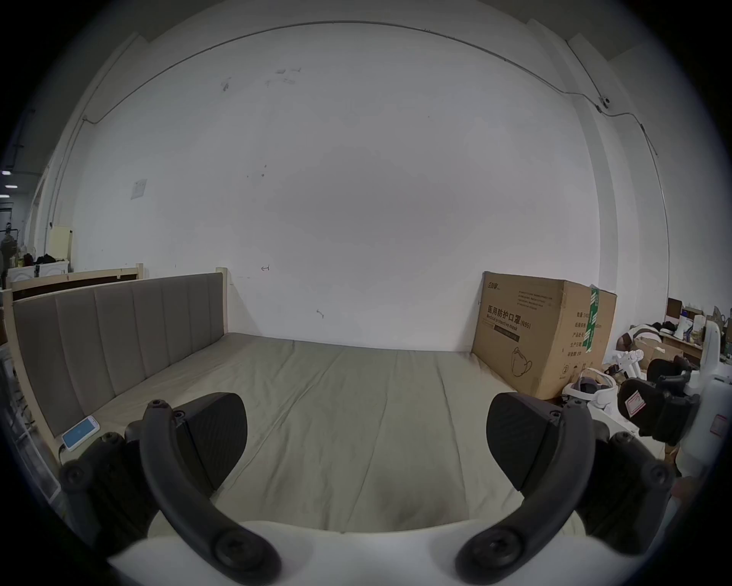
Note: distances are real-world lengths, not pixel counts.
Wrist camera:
the spot at pixel (311,427) to the spot at pixel (302,474) straight line	165 mm.
the spot at pixel (449,248) to the spot at pixel (243,154) straight line	1382 mm.
the spot at pixel (199,164) to the spot at pixel (503,293) straight line	2033 mm.
camera range to the spot at pixel (199,164)	1003 mm.
the spot at pixel (302,474) depth estimate	345 mm.
